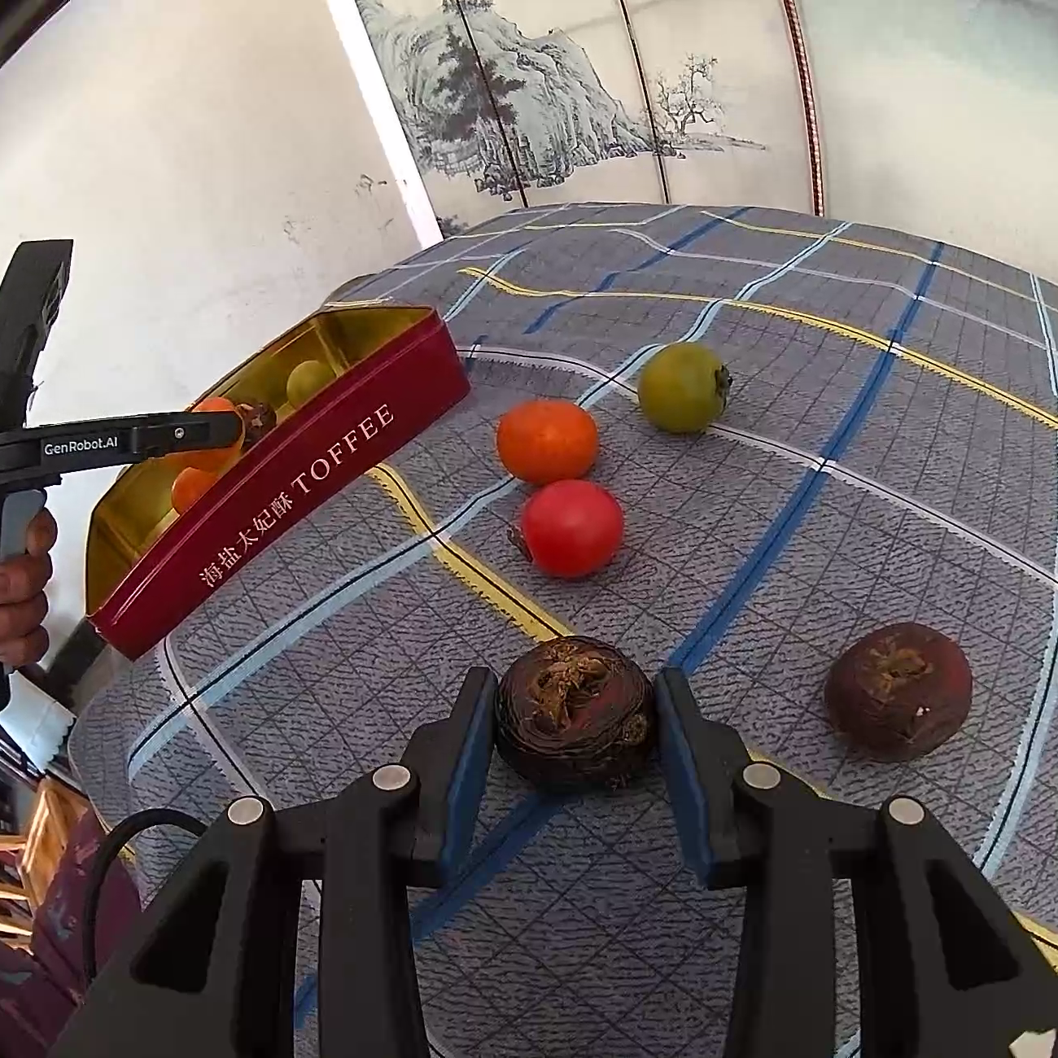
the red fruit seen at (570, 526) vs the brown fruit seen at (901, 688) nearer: the brown fruit
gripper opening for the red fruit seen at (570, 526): 31 mm
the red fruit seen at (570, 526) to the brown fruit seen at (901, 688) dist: 98 mm
